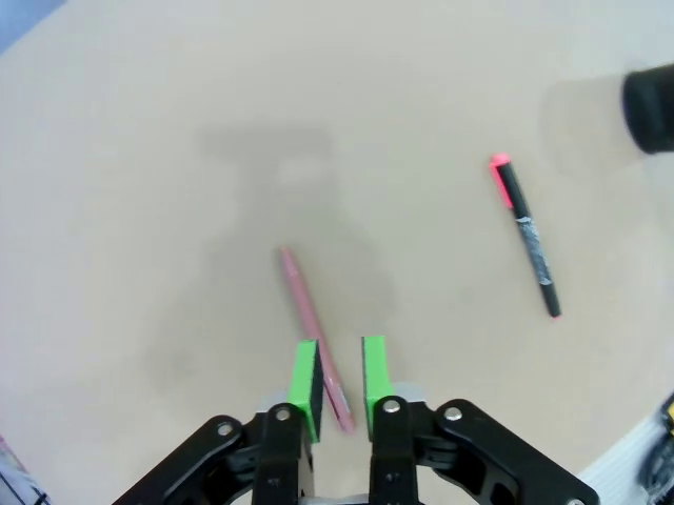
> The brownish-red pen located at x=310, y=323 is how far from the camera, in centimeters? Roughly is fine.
25 cm, roughly.
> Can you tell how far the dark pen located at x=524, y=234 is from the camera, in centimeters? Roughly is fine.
Looks like 25 cm.
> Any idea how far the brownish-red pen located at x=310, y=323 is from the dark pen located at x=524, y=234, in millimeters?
Close to 165 mm.
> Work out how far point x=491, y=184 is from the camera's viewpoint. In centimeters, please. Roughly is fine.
I'd say 25 cm.
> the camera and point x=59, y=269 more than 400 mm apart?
no
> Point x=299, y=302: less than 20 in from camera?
yes
